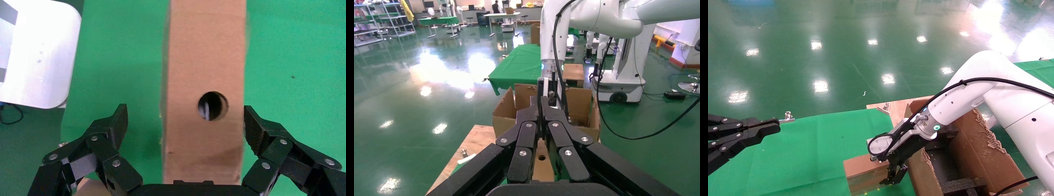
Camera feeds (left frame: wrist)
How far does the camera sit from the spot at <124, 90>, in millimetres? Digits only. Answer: 347
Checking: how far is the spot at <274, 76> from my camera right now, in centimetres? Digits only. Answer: 36
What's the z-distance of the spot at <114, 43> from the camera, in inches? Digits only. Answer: 14
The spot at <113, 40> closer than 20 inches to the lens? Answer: Yes.
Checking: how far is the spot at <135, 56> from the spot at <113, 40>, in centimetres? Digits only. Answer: 5
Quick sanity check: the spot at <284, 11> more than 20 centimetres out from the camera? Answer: Yes.
